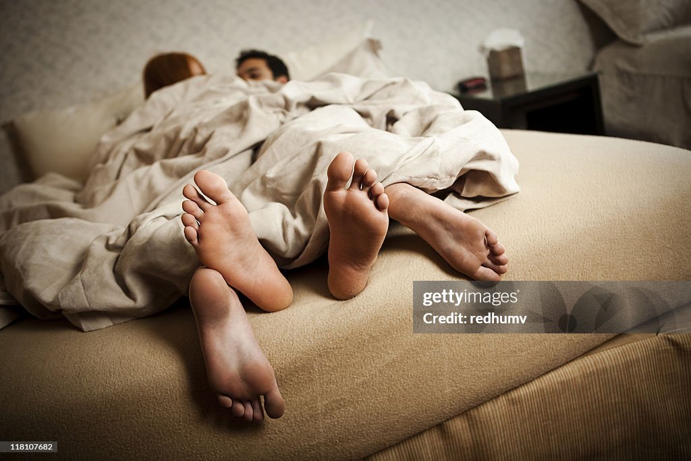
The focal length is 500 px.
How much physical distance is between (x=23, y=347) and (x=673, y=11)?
98.9 inches

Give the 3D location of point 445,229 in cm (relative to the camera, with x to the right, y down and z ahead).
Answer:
(14, 0, 67)

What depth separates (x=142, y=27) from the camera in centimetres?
194

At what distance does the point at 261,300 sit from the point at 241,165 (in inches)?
16.2

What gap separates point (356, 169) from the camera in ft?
2.03

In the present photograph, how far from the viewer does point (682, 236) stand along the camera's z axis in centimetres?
72

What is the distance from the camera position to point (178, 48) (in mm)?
1991

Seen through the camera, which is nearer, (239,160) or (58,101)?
(239,160)

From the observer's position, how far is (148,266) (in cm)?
73

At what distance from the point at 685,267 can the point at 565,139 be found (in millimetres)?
369

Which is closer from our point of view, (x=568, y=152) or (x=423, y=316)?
(x=423, y=316)

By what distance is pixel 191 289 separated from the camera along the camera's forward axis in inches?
24.9

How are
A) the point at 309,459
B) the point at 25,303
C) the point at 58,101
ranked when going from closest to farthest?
1. the point at 309,459
2. the point at 25,303
3. the point at 58,101

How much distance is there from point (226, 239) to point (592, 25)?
2.42 m

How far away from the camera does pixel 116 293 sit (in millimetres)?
737

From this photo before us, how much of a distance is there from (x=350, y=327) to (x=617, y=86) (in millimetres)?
2075

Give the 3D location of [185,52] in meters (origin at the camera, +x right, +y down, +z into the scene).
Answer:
(-0.63, -0.70, 1.94)

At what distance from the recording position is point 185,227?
2.10ft

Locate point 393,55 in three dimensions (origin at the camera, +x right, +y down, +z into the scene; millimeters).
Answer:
(215, -777, 2203)

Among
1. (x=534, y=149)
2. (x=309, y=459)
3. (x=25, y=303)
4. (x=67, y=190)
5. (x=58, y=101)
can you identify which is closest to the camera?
(x=309, y=459)

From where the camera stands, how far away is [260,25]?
205cm

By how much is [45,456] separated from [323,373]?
1.19 ft

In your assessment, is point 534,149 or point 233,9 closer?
point 534,149
